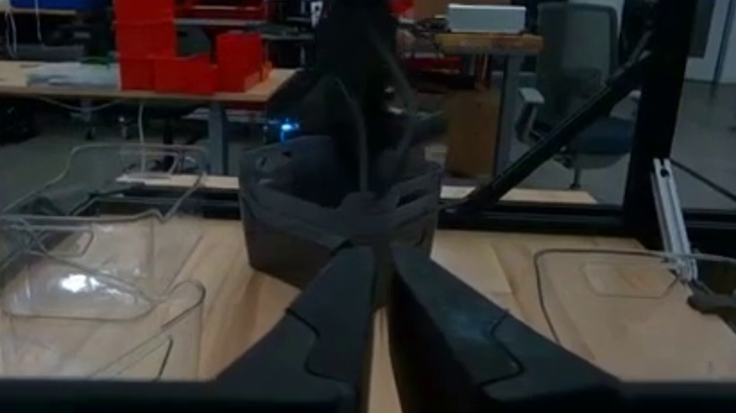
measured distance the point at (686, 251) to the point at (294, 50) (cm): 266.4
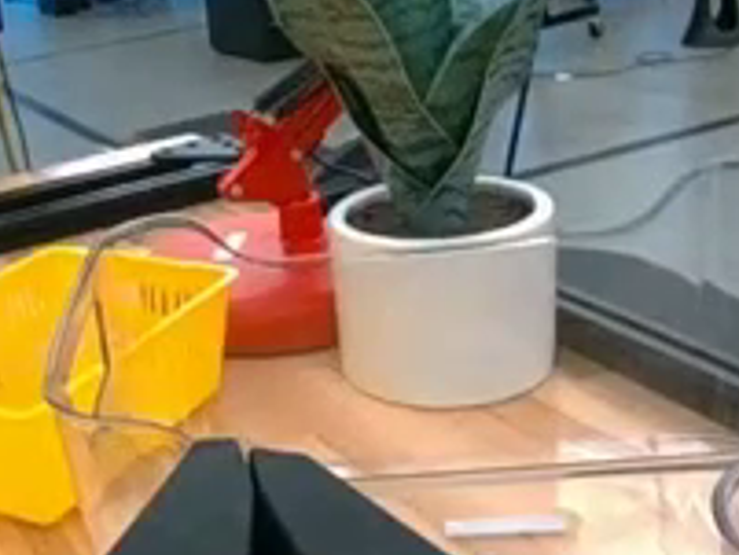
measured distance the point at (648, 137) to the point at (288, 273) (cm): 328.0
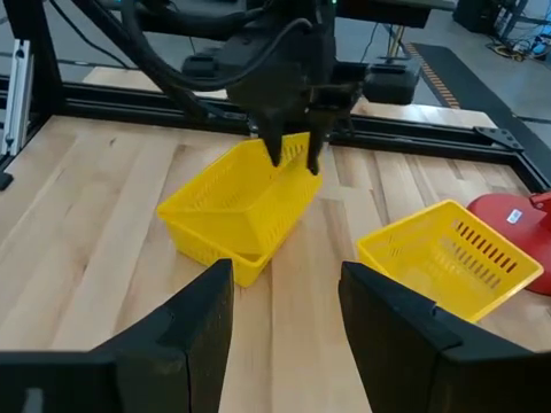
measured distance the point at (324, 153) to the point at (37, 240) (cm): 39.3
